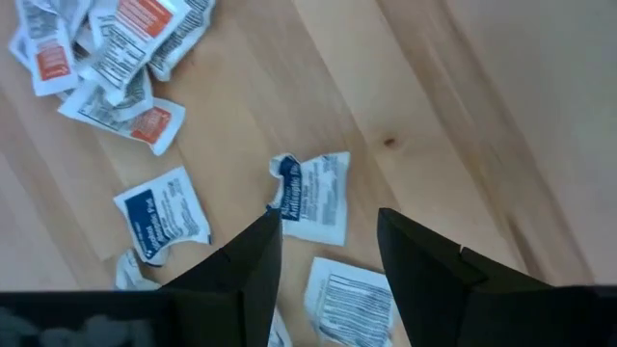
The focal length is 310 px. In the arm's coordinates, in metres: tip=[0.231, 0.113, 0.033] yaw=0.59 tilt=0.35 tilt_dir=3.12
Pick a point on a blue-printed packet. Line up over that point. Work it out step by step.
Blue-printed packet: pixel (313, 199)
Spot straight below the gripper: (354, 195)
Gap right in the picture: about -0.019 m
Gap up in the picture: about -0.002 m
Picture right, in the arm's axes = (cos(yaw), sin(yaw)) = (cos(0.59), sin(0.59)) = (0.831, 0.556)
Picture up, in the arm's axes = (-sin(yaw), cos(yaw)) = (-0.556, 0.831)
Move = gap right * picture right + gap up * picture up = -0.019 * (0.831, 0.556) + (-0.002) * (-0.556, 0.831) = (-0.015, -0.012) m
Goal = tip + move = (0.231, 0.113) + (-0.015, -0.012) = (0.216, 0.101) m
Distance to move = sqrt((-0.015)^2 + (-0.012)^2) = 0.019 m
Lined up before the move (within 0.02 m)? 0.019 < 0.02, so yes
